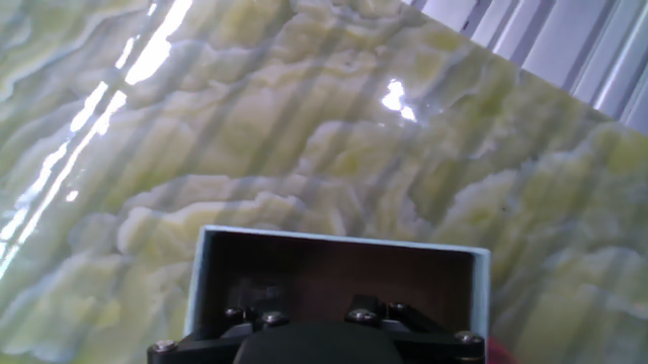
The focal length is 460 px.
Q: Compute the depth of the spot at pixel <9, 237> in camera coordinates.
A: about 29.8 centimetres
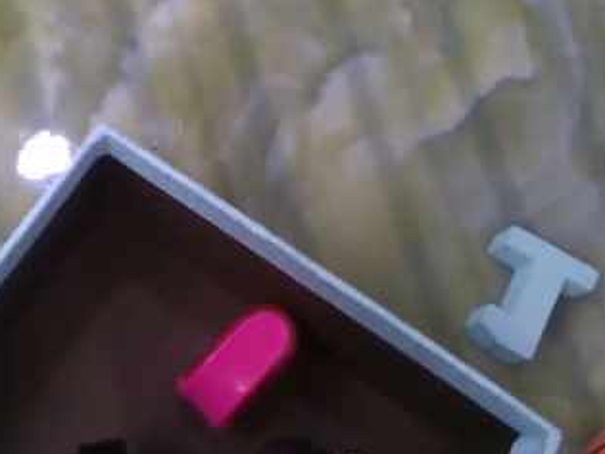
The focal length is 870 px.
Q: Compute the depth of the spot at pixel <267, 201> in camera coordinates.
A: about 30.8 centimetres
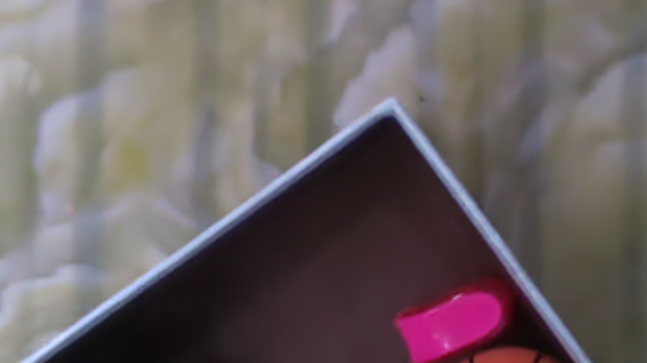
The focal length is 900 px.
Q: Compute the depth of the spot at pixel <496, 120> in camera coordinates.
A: about 32.7 centimetres
